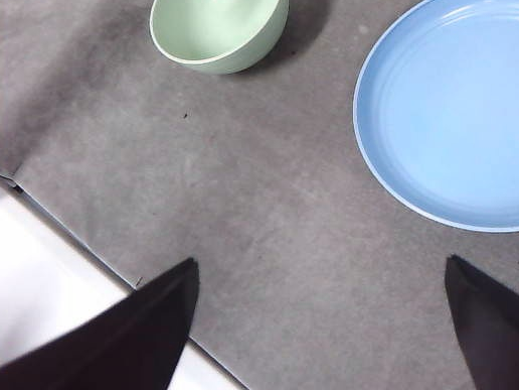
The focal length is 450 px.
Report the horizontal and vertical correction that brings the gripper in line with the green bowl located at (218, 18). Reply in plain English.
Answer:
Depth aside, aligning with the green bowl needs a move of 10.5 cm to the left and 4.1 cm up.
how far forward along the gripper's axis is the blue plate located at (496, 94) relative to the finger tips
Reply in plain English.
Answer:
In the pointing direction, the distance still to close between the jaws and the blue plate is 24.0 cm.
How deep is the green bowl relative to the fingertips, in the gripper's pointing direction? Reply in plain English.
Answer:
Along the tool axis, the green bowl sits beyond the tool tip by 38.3 cm.
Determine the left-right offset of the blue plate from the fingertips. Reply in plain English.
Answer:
The lateral move that lines the hand up with the blue plate is 13.3 cm to the right.
